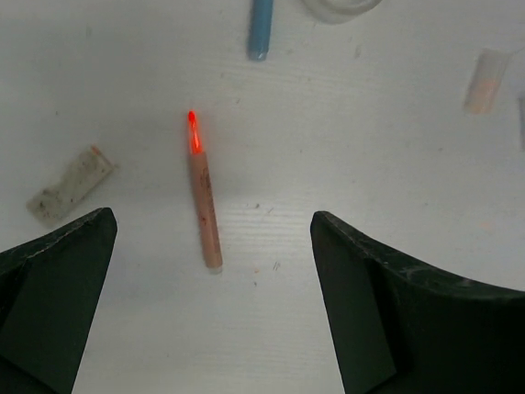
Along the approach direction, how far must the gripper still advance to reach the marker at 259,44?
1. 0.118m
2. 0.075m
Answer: 1
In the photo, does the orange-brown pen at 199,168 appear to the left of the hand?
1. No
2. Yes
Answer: 2
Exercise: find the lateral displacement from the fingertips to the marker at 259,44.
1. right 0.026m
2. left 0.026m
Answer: 1
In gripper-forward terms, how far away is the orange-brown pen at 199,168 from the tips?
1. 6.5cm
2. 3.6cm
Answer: 1
